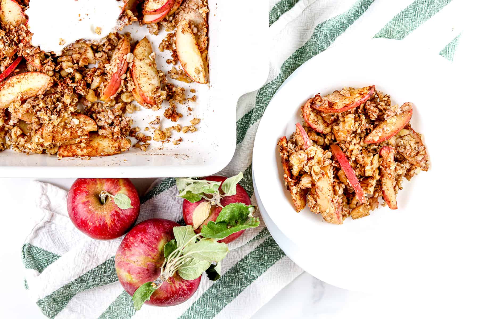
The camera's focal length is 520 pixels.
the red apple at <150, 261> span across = 76 millimeters
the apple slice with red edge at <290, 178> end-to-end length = 63 millimeters
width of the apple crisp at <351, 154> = 122 millimeters
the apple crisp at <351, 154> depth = 442 millimeters
